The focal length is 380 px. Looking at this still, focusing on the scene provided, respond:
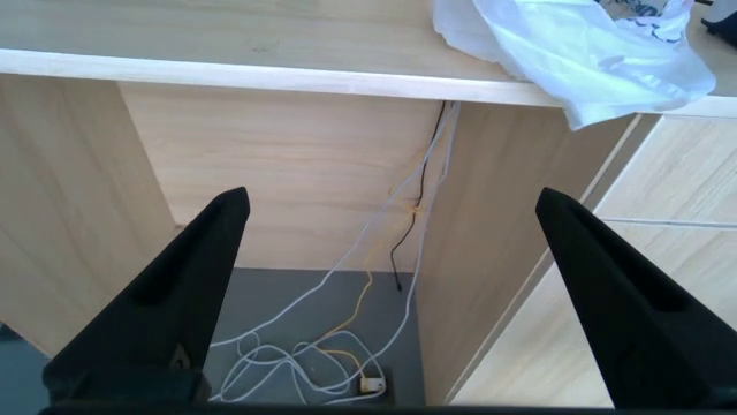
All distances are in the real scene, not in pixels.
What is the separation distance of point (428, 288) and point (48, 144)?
866 mm

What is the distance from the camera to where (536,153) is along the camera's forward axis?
522 mm

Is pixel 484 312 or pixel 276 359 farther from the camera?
pixel 276 359

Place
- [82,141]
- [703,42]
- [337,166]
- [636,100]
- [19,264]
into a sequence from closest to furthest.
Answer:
[636,100] → [703,42] → [19,264] → [82,141] → [337,166]

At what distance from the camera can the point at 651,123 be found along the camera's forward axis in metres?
0.340

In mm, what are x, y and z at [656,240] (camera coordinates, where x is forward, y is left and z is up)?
(434, -320, -23)

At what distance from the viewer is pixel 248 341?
112.7cm

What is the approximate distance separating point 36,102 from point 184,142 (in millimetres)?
313

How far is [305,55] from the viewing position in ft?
0.949

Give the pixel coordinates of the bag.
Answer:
(582, 63)

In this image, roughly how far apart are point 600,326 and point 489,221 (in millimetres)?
587

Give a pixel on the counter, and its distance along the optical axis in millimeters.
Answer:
(232, 46), 293 millimeters

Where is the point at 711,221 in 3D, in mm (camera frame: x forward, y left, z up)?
(411, -360, -2)

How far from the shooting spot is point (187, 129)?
0.877 meters

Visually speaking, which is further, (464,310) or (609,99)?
(464,310)

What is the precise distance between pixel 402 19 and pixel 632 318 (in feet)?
1.195

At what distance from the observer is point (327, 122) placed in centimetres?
87.2

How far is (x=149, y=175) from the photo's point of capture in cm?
93.9

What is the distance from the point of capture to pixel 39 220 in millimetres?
617
